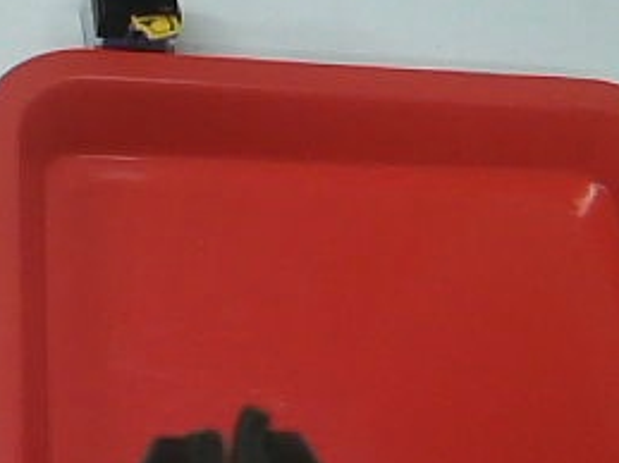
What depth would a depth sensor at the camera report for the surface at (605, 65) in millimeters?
501
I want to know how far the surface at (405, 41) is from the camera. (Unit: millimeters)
479
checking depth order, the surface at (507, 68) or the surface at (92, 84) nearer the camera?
surface at (92, 84)
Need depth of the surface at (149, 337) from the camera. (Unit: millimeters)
377
